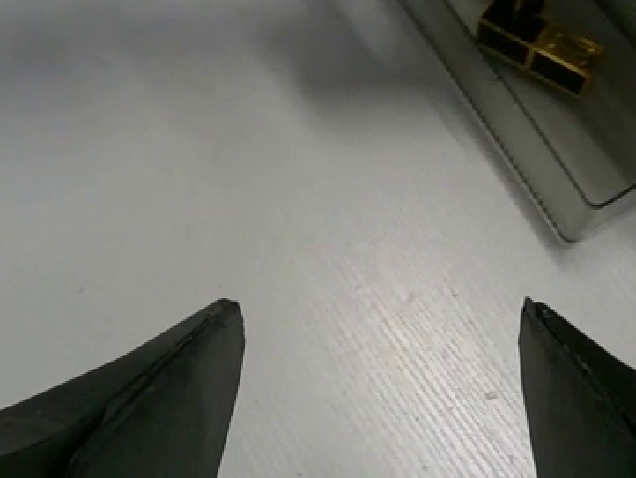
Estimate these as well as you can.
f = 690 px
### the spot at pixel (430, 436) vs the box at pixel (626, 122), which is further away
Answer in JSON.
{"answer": "box at pixel (626, 122)"}

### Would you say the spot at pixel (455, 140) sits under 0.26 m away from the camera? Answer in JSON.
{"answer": false}

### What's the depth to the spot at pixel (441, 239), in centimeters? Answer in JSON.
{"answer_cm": 37.5}

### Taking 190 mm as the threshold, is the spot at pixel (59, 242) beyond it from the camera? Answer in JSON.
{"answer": true}

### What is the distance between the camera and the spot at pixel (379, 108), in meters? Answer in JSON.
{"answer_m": 0.410}

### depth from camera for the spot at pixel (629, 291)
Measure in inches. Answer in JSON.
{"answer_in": 13.9}

